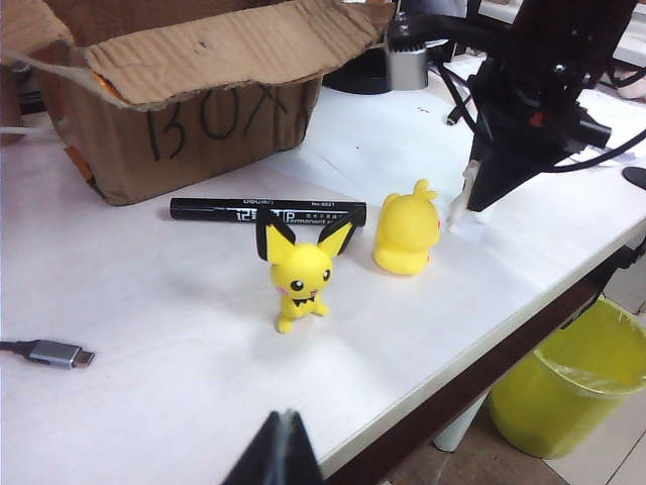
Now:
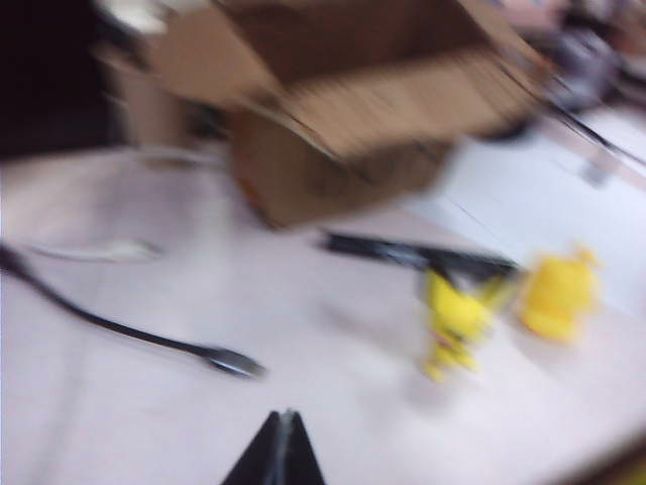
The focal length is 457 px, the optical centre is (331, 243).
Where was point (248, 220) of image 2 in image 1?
[85, 198]
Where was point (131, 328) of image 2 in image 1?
out of view
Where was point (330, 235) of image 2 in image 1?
[171, 201]
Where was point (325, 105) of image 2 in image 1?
[121, 51]
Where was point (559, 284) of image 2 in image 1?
[401, 220]
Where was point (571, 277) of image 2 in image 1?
[411, 211]
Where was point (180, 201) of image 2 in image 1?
[2, 185]
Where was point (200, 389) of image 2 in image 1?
[16, 388]
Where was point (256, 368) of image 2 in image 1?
[82, 354]
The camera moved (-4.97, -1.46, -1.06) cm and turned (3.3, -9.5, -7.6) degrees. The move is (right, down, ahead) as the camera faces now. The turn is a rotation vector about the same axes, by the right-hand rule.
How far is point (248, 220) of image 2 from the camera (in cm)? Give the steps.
In image 1: (85, 198)
Lens distortion: small
Corrected for the turn = (85, 198) rotated by (-3.3, 9.5, 7.6) degrees = (182, 202)
Disparity in x = 182 - 248 = -66 px
Pixels from centre = 182 - 331 = -149 px
Depth = (focal length · move right - pixels from centre · move ahead) / disparity = (457 · (-4.97) - (-149) · (-1.06)) / (-66) = (-2271.29 - 157.94) / (-66) = -2429.23 / (-66) = 36.8 cm
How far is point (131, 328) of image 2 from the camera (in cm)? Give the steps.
In image 1: out of view, so can't triangulate
Depth ≈ 27.2 cm
